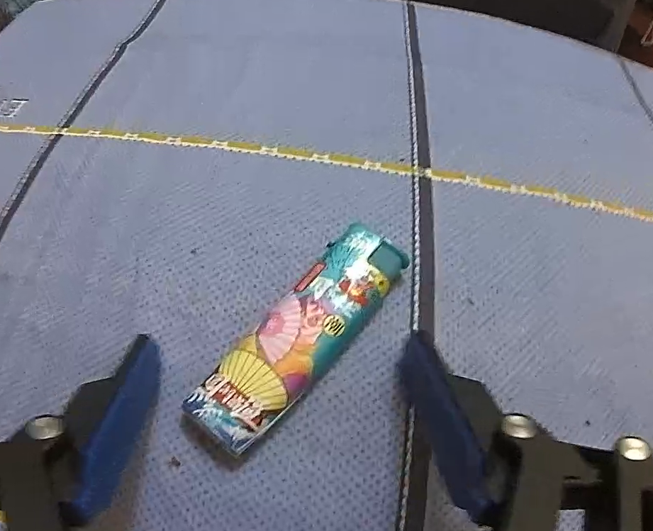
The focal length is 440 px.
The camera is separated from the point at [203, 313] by 13 cm.
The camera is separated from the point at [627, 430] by 12 cm.
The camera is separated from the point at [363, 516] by 10 cm.
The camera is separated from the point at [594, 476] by 7 cm.
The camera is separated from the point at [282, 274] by 14 cm.
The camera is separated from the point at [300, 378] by 12 cm.
